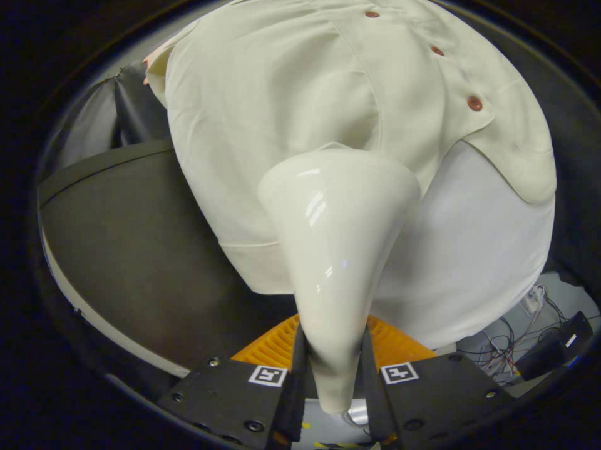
point <261, 370> vs point <323, 355> closest - point <261, 370>
point <409, 345> vs point <308, 337> closest - point <409, 345>
Distance (point <325, 376>, point <323, 355>) - 0.8 inches
point <325, 376> camera range - 3.6 inches
point <258, 349> z-depth - 3.6 inches
depth of point <364, 340> - 3.7 inches
point <258, 349> ↔ point <409, 345> distance - 3.2 inches
